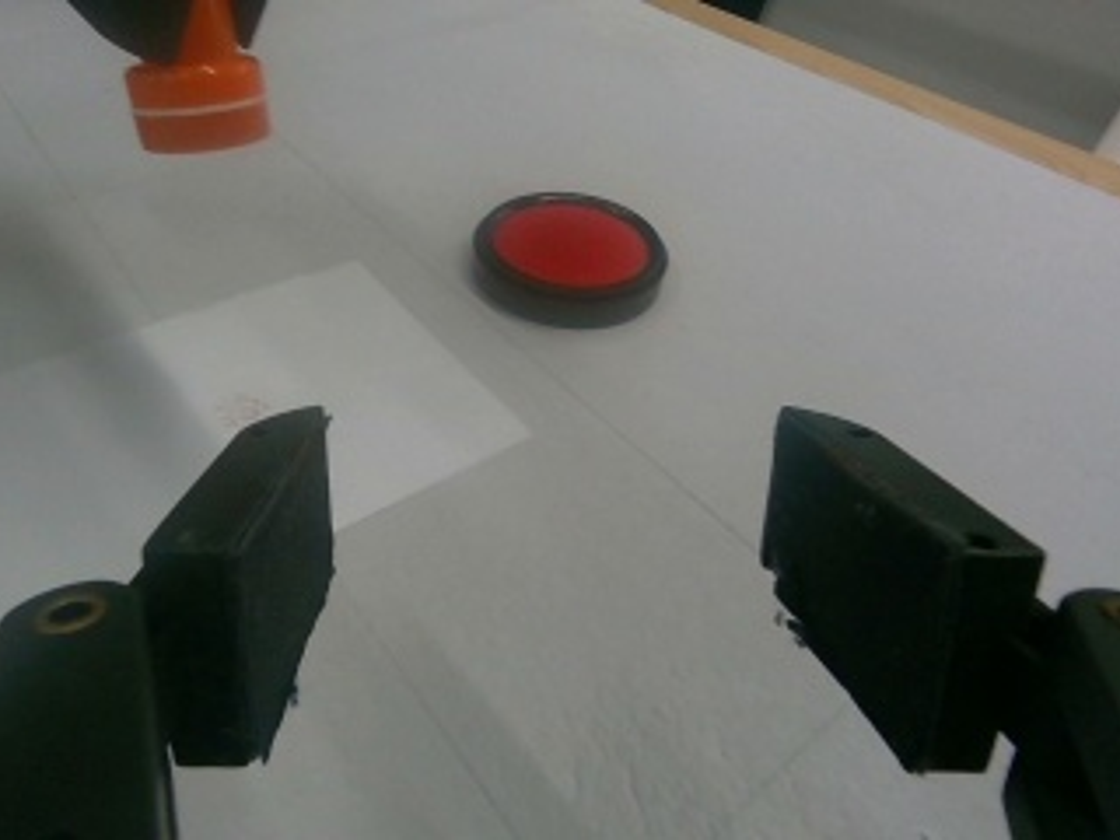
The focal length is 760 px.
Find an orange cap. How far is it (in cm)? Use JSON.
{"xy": [197, 96], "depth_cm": 13.7}
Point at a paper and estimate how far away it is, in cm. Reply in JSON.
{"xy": [64, 446], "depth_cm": 20.7}
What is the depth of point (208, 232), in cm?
28.5
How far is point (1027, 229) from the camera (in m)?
0.318
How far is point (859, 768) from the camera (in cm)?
15.7
